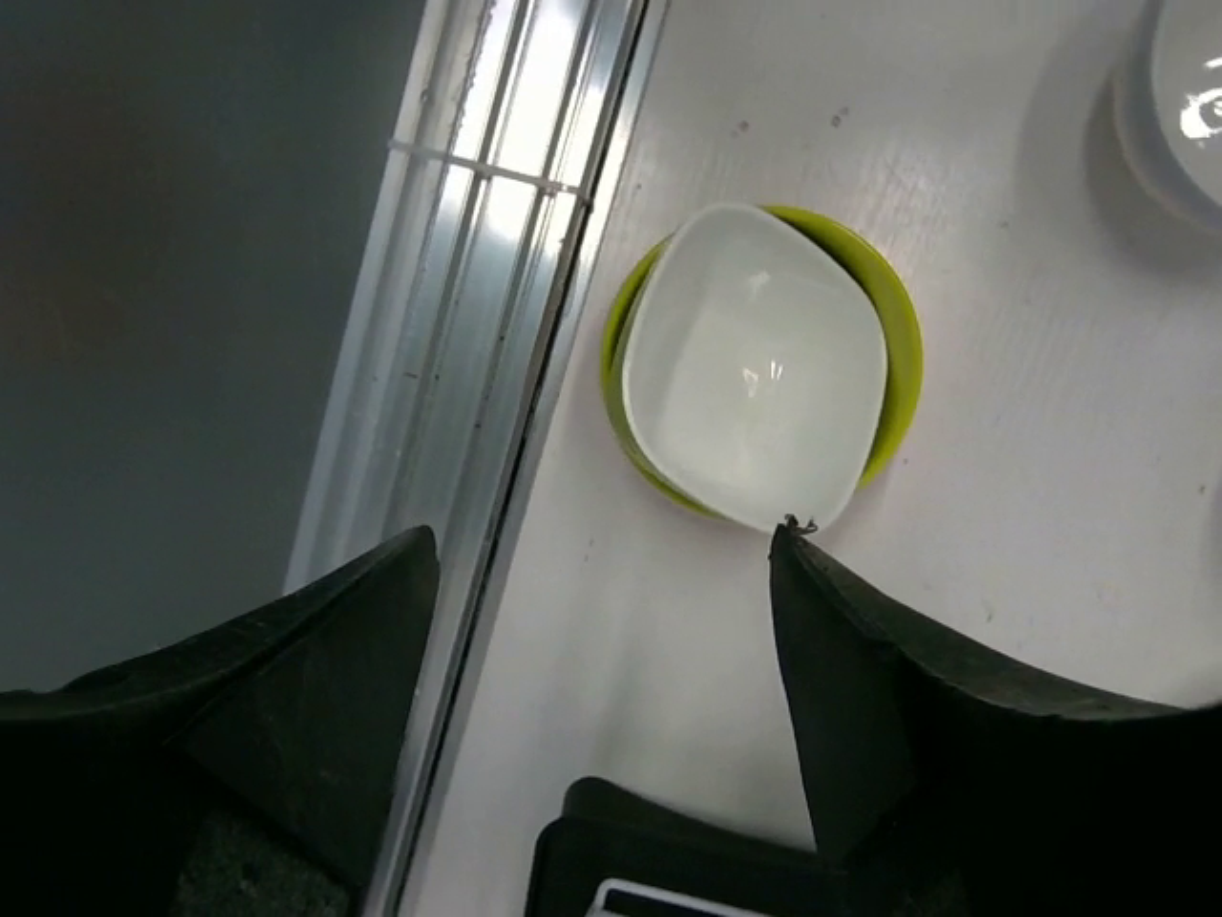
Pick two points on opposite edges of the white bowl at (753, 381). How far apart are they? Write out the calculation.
Real size ~ 10.0 cm
Edge pixels: (694, 498), (818, 248)
Apparent size = sqrt((818 - 694)**2 + (498 - 248)**2) = 279 px
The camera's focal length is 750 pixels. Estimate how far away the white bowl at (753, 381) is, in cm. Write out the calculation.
Distance from the camera = focal length * real size / apparent size = 750 * 10.0 / 279 = 26.9 cm
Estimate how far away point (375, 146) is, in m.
0.336
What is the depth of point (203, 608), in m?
0.369
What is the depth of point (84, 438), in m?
0.365
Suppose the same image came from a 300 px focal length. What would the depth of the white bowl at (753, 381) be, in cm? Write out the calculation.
Distance from the camera = focal length * real size / apparent size = 300 * 10.0 / 279 = 10.8 cm
